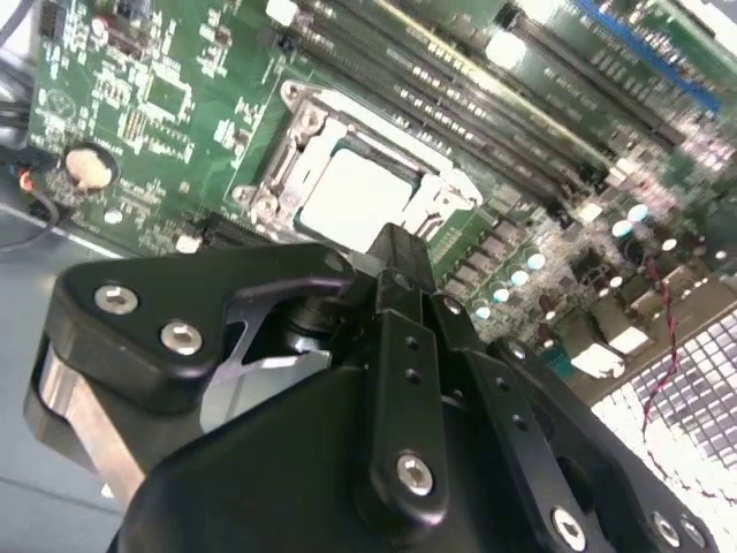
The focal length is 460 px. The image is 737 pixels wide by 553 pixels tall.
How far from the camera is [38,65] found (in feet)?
0.624

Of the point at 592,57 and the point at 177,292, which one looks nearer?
the point at 177,292

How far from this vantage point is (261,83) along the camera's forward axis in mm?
191

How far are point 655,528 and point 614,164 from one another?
0.493 ft

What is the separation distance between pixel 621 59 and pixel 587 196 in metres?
0.055

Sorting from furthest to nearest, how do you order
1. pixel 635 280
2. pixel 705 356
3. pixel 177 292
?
pixel 635 280, pixel 705 356, pixel 177 292

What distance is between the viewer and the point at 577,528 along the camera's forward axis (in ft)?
0.214

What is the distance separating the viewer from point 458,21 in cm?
17.3

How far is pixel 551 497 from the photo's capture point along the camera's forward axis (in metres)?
0.069

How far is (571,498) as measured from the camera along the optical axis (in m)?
0.072

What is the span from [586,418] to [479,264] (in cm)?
13.7

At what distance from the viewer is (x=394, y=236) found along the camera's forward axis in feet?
0.511

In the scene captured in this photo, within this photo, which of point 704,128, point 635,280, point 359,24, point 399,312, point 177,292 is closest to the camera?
point 177,292

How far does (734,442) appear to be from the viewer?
26.5 centimetres

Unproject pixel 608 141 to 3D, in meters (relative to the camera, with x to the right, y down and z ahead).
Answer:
(0.106, -0.058, 0.198)

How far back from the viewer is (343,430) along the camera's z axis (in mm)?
76

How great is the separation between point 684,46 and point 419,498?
14.0cm

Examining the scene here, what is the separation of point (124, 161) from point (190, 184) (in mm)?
32

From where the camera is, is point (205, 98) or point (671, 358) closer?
point (205, 98)

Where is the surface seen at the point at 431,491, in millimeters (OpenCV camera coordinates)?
(9, 31, 64)

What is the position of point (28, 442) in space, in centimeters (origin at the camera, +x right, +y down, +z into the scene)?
(-12.2, 6.1, 16.3)

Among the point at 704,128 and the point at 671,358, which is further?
the point at 671,358

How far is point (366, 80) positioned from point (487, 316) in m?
0.139
